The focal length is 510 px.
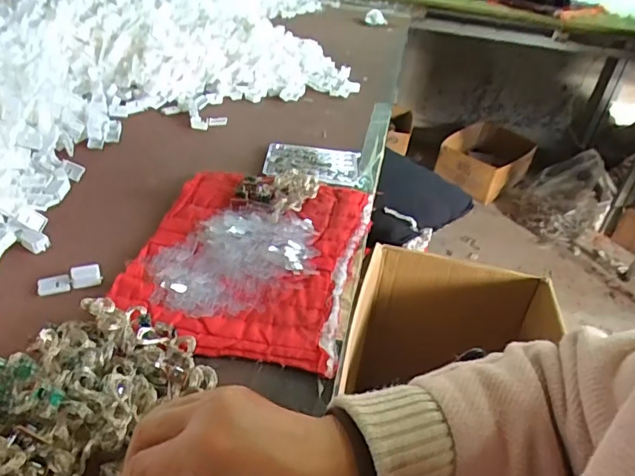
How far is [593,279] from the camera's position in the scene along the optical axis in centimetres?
182.6

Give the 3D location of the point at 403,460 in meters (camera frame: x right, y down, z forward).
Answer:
(0.048, 0.124, 0.286)

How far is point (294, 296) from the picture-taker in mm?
504

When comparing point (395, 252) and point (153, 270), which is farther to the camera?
point (395, 252)

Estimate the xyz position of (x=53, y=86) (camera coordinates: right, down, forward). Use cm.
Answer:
(-36.6, -21.0, 71.3)

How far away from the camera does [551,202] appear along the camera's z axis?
2.022 m

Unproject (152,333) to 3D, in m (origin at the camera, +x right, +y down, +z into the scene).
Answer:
(-0.135, 0.078, 0.420)

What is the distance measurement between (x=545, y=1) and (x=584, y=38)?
27.6 cm

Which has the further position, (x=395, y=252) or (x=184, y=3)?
(x=184, y=3)

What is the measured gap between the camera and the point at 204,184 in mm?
635

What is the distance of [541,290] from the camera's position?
918 mm

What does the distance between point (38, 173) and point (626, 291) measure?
181.5 cm

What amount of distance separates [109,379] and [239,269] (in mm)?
178

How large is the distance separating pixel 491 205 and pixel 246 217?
181.4 cm

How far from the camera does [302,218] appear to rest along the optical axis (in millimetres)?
613

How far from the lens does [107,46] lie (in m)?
0.884

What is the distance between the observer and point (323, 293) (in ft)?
1.671

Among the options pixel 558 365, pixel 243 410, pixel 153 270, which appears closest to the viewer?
pixel 243 410

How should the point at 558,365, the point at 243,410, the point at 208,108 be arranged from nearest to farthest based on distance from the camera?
the point at 243,410, the point at 558,365, the point at 208,108

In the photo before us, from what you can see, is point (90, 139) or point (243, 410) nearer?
point (243, 410)

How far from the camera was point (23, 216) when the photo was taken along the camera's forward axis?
0.543m

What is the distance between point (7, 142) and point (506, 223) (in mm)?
1833

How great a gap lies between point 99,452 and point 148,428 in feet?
0.293
